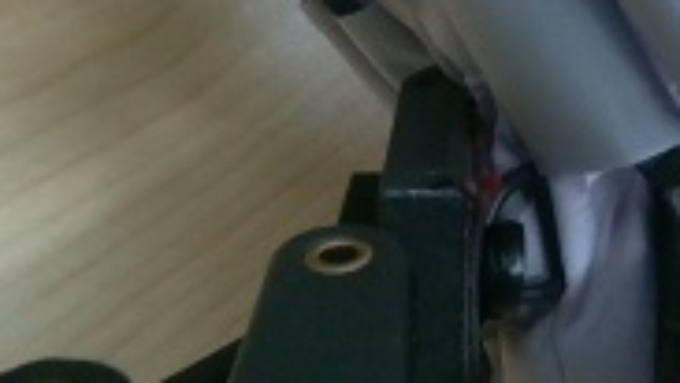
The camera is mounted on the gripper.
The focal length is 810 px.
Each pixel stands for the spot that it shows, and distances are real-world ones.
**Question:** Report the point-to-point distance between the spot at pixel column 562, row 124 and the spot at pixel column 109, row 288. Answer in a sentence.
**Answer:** Taking depth into account, the spot at pixel column 562, row 124 and the spot at pixel column 109, row 288 are 0.119 metres apart.

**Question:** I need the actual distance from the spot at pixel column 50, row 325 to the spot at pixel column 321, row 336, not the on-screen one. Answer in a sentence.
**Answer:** The real-world distance between the spot at pixel column 50, row 325 and the spot at pixel column 321, row 336 is approximately 0.116 metres.

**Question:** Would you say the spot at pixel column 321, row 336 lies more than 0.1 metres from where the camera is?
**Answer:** Nope.

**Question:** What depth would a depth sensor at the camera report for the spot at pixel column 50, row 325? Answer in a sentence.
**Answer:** In this image, the depth of the spot at pixel column 50, row 325 is roughly 0.167 metres.

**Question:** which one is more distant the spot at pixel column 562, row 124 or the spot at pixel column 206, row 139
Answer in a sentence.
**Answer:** Of the spot at pixel column 562, row 124 and the spot at pixel column 206, row 139, the one with the larger depth is the spot at pixel column 206, row 139.

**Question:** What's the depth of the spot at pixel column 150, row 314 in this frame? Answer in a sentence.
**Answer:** The spot at pixel column 150, row 314 sits 0.171 metres from the camera.

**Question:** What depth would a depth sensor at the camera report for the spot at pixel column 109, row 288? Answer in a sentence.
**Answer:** By my estimate, the spot at pixel column 109, row 288 is 0.171 metres from the camera.

